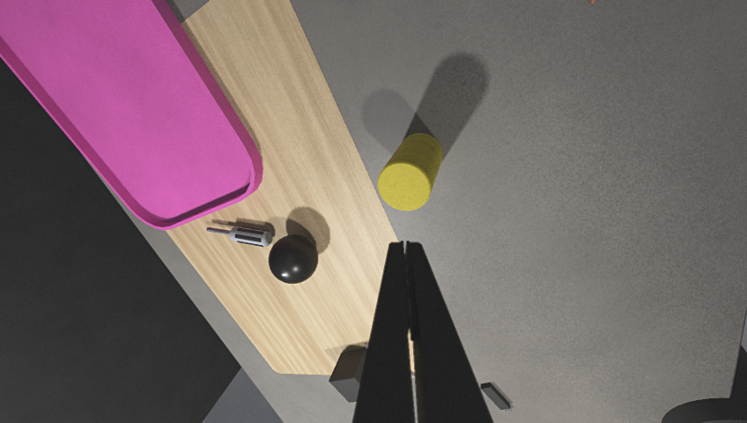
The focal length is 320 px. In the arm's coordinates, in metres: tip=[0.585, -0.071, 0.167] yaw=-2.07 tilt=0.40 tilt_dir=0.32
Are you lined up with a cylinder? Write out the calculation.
Cylinder: pixel (410, 173)
Spot straight below the gripper: (448, 133)
Offset right in the image ≈ -0.014 m
Offset up in the image ≈ -0.008 m
Image right, in the arm's axes = (cos(yaw), sin(yaw)) = (cos(-2.07), sin(-2.07)) = (-0.479, -0.878)
Image up, in the arm's axes = (-sin(yaw), cos(yaw)) = (0.878, -0.479)
Move = offset right * image right + offset up * image up = -0.014 * (-0.479, -0.878) + (-0.008) * (0.878, -0.479) = (0.000, 0.016) m
Goal = tip + move = (0.585, -0.071) + (0.000, 0.016) = (0.585, -0.055) m
Length of the move = sqrt(0.000^2 + 0.016^2) = 0.016 m
Lined up (within 0.02 m)? 0.016 < 0.02, so yes
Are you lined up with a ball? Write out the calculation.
Ball: pixel (293, 259)
Spot straight below the gripper: (448, 133)
Offset right in the image ≈ -0.115 m
Offset up in the image ≈ -0.113 m
Image right, in the arm's axes = (cos(yaw), sin(yaw)) = (cos(-2.07), sin(-2.07)) = (-0.479, -0.878)
Image up, in the arm's axes = (-sin(yaw), cos(yaw)) = (0.878, -0.479)
Move = offset right * image right + offset up * image up = -0.115 * (-0.479, -0.878) + (-0.113) * (0.878, -0.479) = (-0.044, 0.155) m
Goal = tip + move = (0.585, -0.071) + (-0.044, 0.155) = (0.541, 0.084) m
Length of the move = sqrt((-0.044)^2 + 0.155^2) = 0.161 m
Lined up (within 0.02 m)? 0.161 >= 0.02, so no
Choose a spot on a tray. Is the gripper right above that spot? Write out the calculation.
Tray: pixel (134, 103)
Spot straight below the gripper: (448, 133)
Offset right in the image ≈ -0.284 m
Offset up in the image ≈ 0.000 m
Image right, in the arm's axes = (cos(yaw), sin(yaw)) = (cos(-2.07), sin(-2.07)) = (-0.479, -0.878)
Image up, in the arm's axes = (-sin(yaw), cos(yaw)) = (0.878, -0.479)
Move = offset right * image right + offset up * image up = -0.284 * (-0.479, -0.878) + 0.000 * (0.878, -0.479) = (0.136, 0.249) m
Goal = tip + move = (0.585, -0.071) + (0.136, 0.249) = (0.721, 0.178) m
Length of the move = sqrt(0.136^2 + 0.249^2) = 0.284 m
Lined up (within 0.02 m)? 0.284 >= 0.02, so no
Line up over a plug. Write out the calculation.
Plug: pixel (496, 397)
Spot straight below the gripper: (448, 133)
Offset right in the image ≈ 0.085 m
Offset up in the image ≈ -0.276 m
Image right, in the arm's axes = (cos(yaw), sin(yaw)) = (cos(-2.07), sin(-2.07)) = (-0.479, -0.878)
Image up, in the arm's axes = (-sin(yaw), cos(yaw)) = (0.878, -0.479)
Move = offset right * image right + offset up * image up = 0.085 * (-0.479, -0.878) + (-0.276) * (0.878, -0.479) = (-0.283, 0.058) m
Goal = tip + move = (0.585, -0.071) + (-0.283, 0.058) = (0.302, -0.013) m
Length of the move = sqrt((-0.283)^2 + 0.058^2) = 0.289 m
Lined up before moving (within 0.02 m)? 0.289 >= 0.02, so no
